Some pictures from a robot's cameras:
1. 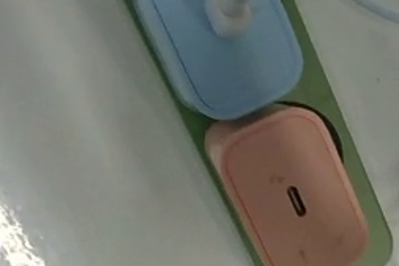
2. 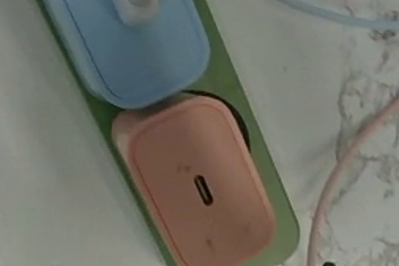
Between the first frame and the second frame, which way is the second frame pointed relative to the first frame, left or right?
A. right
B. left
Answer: A
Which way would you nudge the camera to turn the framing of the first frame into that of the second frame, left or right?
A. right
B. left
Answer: A
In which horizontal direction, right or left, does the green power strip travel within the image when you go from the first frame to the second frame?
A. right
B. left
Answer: B
